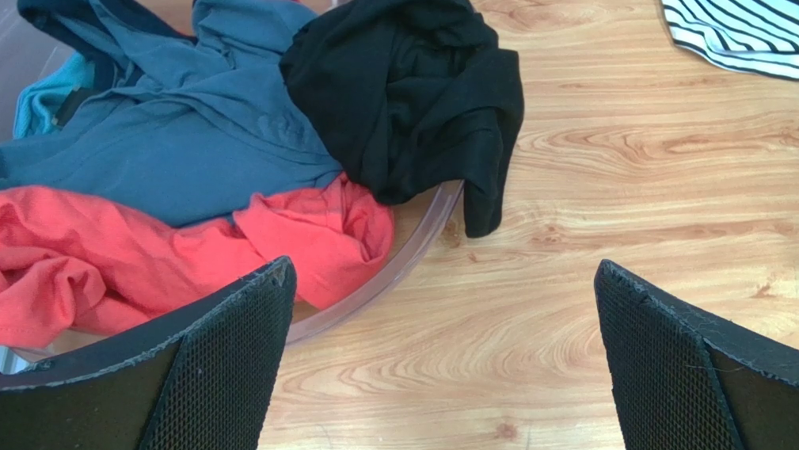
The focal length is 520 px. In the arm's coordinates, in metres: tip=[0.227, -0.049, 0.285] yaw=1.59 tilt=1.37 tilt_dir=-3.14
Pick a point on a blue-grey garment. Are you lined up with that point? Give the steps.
Blue-grey garment: pixel (195, 118)
Spot straight below the gripper: (427, 403)
Offset right in the image ≈ -0.195 m
Offset up in the image ≈ 0.207 m
Image right, in the arm's axes = (cos(yaw), sin(yaw)) = (cos(1.59), sin(1.59)) = (-0.019, 1.000)
Image up, in the arm's axes = (-sin(yaw), cos(yaw)) = (-1.000, -0.019)
Move = offset right * image right + offset up * image up = -0.195 * (-0.019, 1.000) + 0.207 * (-1.000, -0.019) = (-0.203, -0.199) m
Target = tip + move = (0.227, -0.049) + (-0.203, -0.199) = (0.024, -0.248) m
Distance to move = sqrt((-0.203)^2 + (-0.199)^2) = 0.284 m
Lined up (within 0.02 m)? 0.284 >= 0.02, so no
